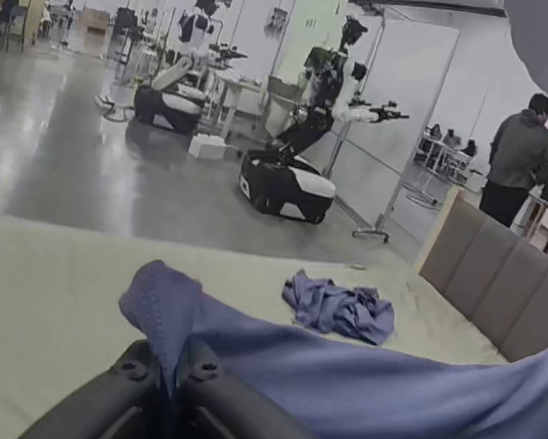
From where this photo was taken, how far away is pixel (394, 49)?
3.36 m.
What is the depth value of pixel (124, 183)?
2.50 m.
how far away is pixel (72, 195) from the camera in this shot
2.07 m.
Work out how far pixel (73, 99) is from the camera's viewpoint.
3.89 m.
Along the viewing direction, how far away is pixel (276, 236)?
2.65 m.
